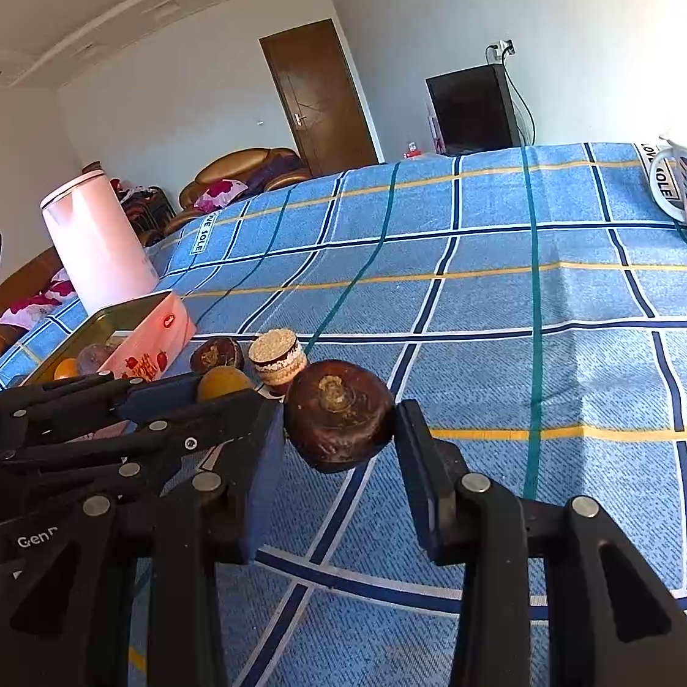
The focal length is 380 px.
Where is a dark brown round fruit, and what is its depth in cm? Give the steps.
Position in the image: (338, 413)
Opposite edges: (301, 370), (373, 456)
Size in pixels = sqrt((373 - 301)**2 + (456 - 370)**2) = 112 px
Actual size ~ 3.6 cm
Distance from the camera = focal length * actual size / size in pixels = 380 * 3.6 / 112 = 12.2 cm
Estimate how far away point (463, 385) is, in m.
0.19
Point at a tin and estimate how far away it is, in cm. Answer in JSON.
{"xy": [148, 329], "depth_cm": 29.6}
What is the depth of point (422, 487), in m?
0.08
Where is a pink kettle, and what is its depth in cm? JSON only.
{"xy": [96, 240], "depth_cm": 45.8}
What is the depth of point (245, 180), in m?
3.56
